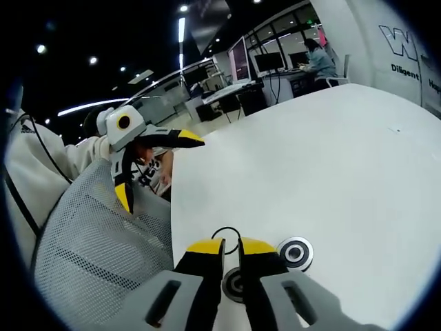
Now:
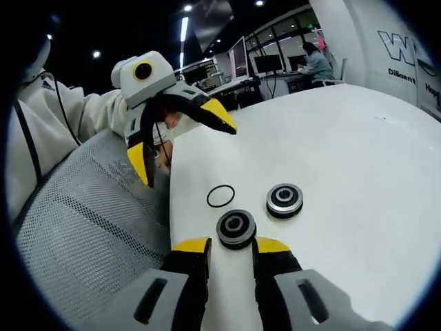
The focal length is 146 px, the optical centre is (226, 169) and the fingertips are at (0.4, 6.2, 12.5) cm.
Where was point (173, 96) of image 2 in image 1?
[149, 136]
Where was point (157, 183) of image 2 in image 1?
[152, 210]
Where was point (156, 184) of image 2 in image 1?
[150, 212]
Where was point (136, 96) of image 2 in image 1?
[119, 142]
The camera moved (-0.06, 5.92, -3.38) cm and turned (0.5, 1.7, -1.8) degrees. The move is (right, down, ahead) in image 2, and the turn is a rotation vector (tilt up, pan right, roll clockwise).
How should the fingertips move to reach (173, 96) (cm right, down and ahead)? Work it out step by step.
Same point in image 1: (149, 136)
Lens distortion: too large to triangulate
Depth by eye ≈ 15.8 cm
Right of the camera ≈ -6.6 cm
Down from the camera ≈ -9.2 cm
Offset = (right, down, depth) - fingertips = (-6.6, -9.2, 15.8) - (0.4, 6.2, 12.5) = (-7.0, -15.4, 3.3) cm
Between the fingers? no
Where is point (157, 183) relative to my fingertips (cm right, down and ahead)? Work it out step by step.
Same point in image 1: (152, 210)
Lens distortion: too large to triangulate
Depth by eye ≈ 27.9 cm
Right of the camera ≈ -14.4 cm
Down from the camera ≈ 3.0 cm
Offset = (right, down, depth) - fingertips = (-14.4, 3.0, 27.9) - (0.4, 6.2, 12.5) = (-14.8, -3.2, 15.4) cm
Between the fingers? no
